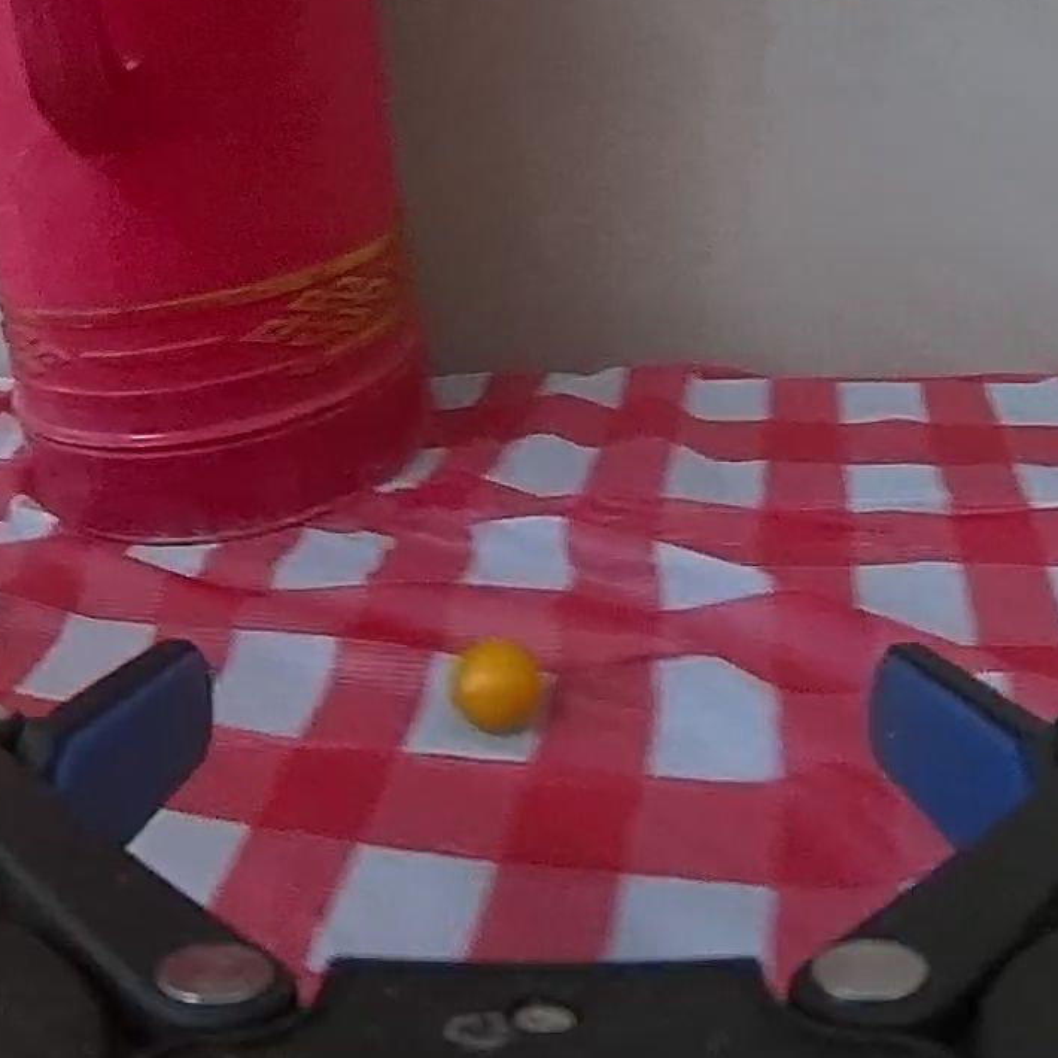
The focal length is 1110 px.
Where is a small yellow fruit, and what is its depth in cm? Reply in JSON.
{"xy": [496, 683], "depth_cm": 24.3}
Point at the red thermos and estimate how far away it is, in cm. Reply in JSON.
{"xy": [187, 52], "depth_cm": 28.1}
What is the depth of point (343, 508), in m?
0.344
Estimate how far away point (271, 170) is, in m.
0.310
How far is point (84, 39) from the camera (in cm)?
25.2
